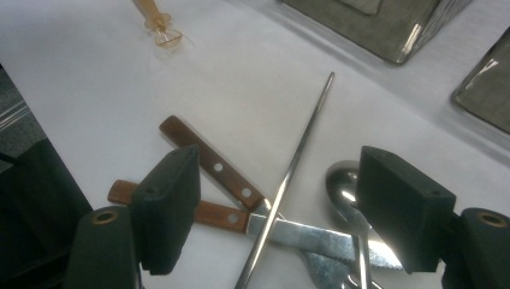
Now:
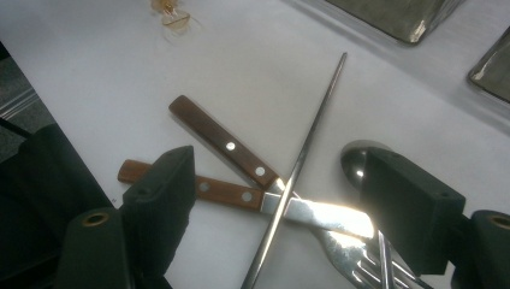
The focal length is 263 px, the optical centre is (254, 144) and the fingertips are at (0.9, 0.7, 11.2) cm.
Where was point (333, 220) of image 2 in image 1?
[317, 242]
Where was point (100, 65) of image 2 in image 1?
[93, 84]
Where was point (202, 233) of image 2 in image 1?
[191, 253]
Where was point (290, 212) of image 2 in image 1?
[275, 233]
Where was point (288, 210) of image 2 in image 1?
[273, 230]
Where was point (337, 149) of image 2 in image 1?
[322, 170]
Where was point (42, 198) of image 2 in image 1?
[34, 214]
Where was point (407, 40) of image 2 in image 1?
[393, 60]
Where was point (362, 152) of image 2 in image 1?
[348, 172]
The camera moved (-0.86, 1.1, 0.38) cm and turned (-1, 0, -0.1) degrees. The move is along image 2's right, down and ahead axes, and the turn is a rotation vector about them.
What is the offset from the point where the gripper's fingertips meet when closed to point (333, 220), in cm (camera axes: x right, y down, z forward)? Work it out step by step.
Same point in image 1: (317, 242)
Lens distortion: small
With the camera's turn undone = (317, 242) rotated by (1, 0, 0.1) degrees = (316, 237)
Parallax in x = 316 - 333 = -17 px
Pixels from centre = 316 - 254 = 62 px
Depth = (focal length * move right - pixels from centre * move ahead) / parallax = (263 * (-0.86) - 62 * 0.38) / (-17) = (-226.18 - 23.56) / (-17) = -249.74 / (-17) = 14.7 cm
Right of the camera = (x - centre x) * depth / focal length = (333 - 254) * 14.7 / 263 = 4.4 cm
Down from the camera = (y - centre y) * depth / focal length = (220 - 144) * 14.7 / 263 = 4.2 cm
From the fingertips = (right, down, depth) - fingertips = (4.4, 4.2, 14.7) - (0.9, 0.7, 11.2) = (3.5, 3.5, 3.5) cm
Between the fingers? no
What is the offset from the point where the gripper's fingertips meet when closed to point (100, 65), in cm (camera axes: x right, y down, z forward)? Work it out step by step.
Same point in image 1: (93, 84)
Lens distortion: small
With the camera's turn undone = (93, 84) rotated by (1, 0, 0.1) degrees = (92, 79)
Parallax in y = 79 - 65 = 14 px
Pixels from centre = 79 - 144 = -65 px
Depth = (focal length * move down - pixels from centre * move ahead) / parallax = (263 * 1.1 - (-65) * 0.38) / 14 = (289.3 - (-24.7)) / 14 = 314 / 14 = 22.4 cm
Right of the camera ≈ -13.3 cm
Down from the camera ≈ -6.8 cm
From the fingertips = (right, down, depth) - fingertips = (-13.3, -6.8, 22.4) - (0.9, 0.7, 11.2) = (-14.2, -7.5, 11.2) cm
Between the fingers? no
